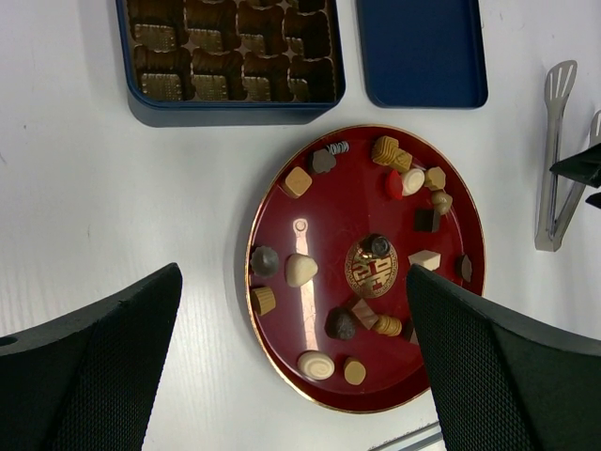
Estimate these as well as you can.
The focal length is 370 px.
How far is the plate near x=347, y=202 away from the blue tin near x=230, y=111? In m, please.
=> My estimate is 0.160 m.
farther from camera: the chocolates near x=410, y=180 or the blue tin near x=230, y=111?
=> The chocolates, I'd say.
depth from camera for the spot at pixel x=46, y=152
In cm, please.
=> Depth: 29.0 cm.
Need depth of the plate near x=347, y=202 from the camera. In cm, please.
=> 39.7 cm, roughly.
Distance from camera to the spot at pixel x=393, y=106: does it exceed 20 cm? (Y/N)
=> Y
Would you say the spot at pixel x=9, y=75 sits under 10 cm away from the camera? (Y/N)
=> N
